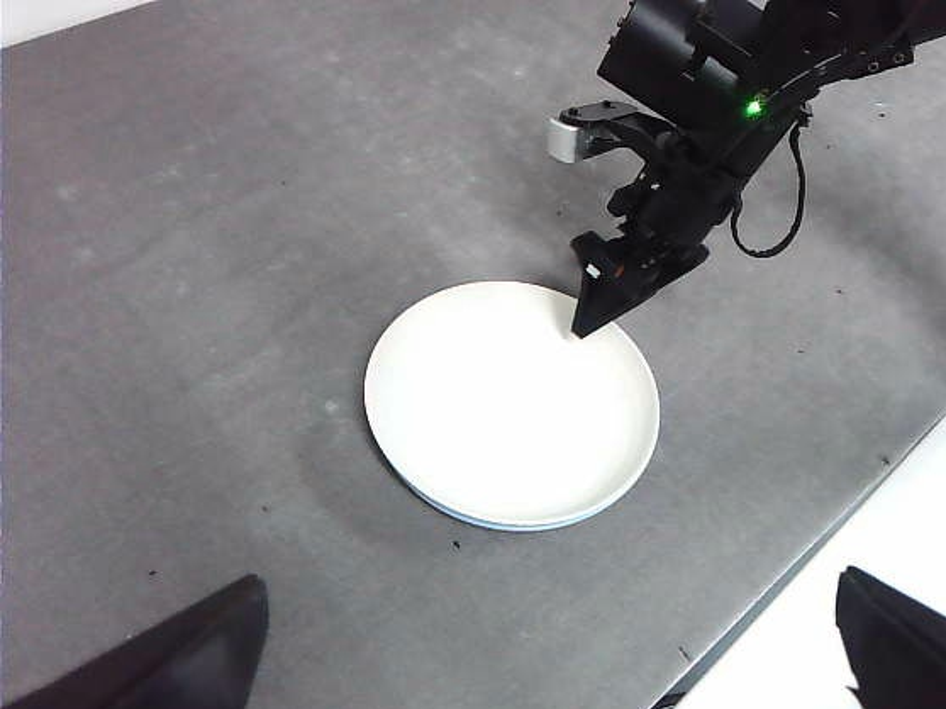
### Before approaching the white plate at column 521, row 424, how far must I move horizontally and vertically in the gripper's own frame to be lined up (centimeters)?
Shift 2.5 cm left and 12.8 cm down.

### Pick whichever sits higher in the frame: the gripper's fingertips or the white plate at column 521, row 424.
The white plate at column 521, row 424 is higher in the frame.

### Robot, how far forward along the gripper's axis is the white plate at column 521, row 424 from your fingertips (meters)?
0.394 m in the pointing direction.

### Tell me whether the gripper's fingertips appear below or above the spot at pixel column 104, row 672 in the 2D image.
In the 2D image, the gripper's fingertips are above the spot at pixel column 104, row 672.

